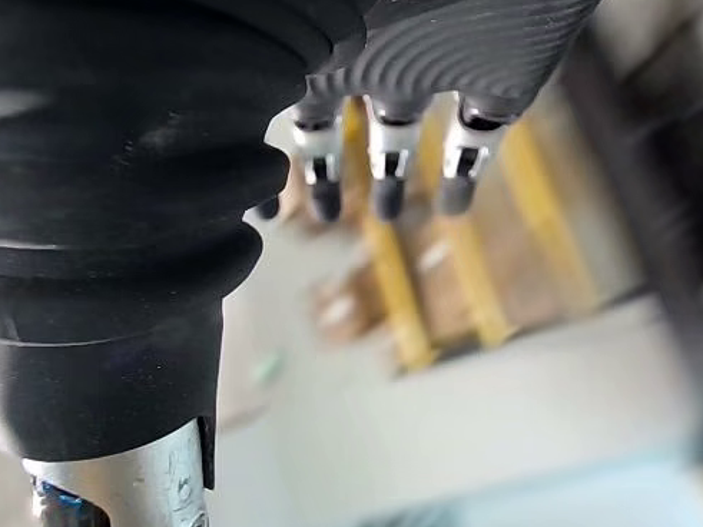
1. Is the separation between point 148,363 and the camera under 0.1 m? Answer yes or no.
Yes
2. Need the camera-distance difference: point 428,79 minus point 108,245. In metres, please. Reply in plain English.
0.036 m behind.
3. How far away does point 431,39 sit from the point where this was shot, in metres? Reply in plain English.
That's 0.081 m.
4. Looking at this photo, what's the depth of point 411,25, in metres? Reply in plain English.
0.078 m.
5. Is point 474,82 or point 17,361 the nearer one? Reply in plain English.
Point 17,361 is closest.
